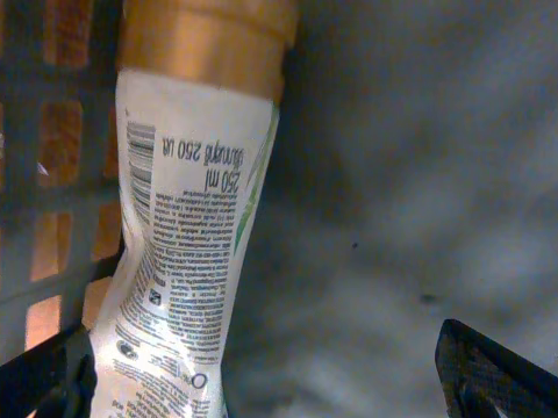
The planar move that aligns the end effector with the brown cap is 1.2 centimeters left and 6.8 centimeters up.
